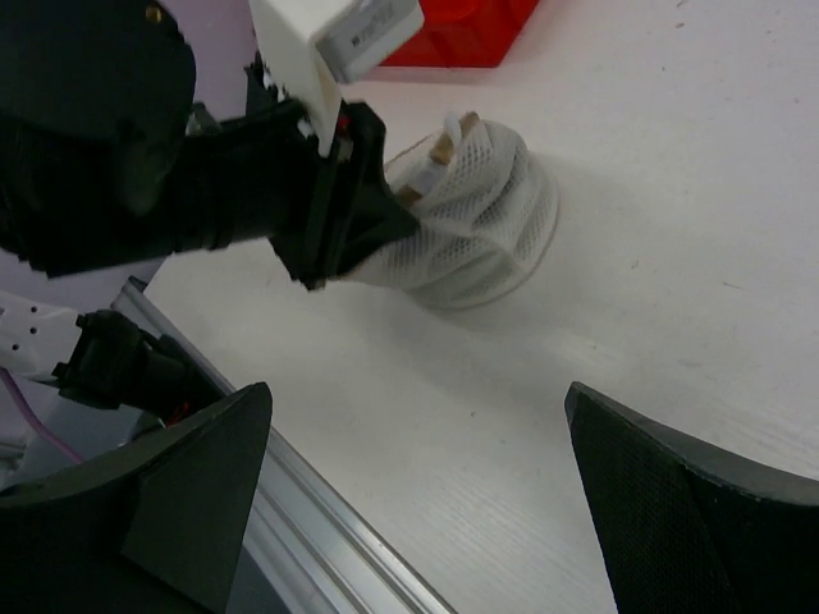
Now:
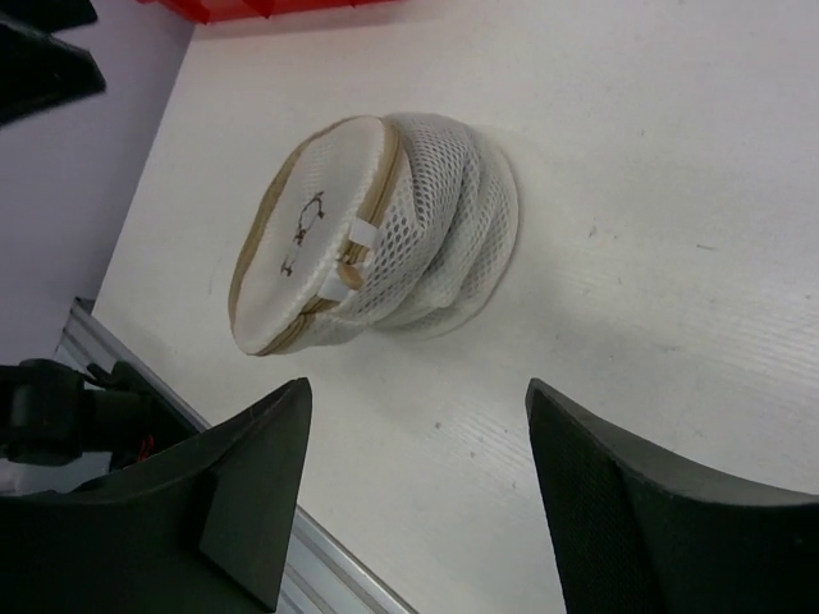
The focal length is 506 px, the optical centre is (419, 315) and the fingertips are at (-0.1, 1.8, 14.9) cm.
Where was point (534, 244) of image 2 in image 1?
[566, 250]
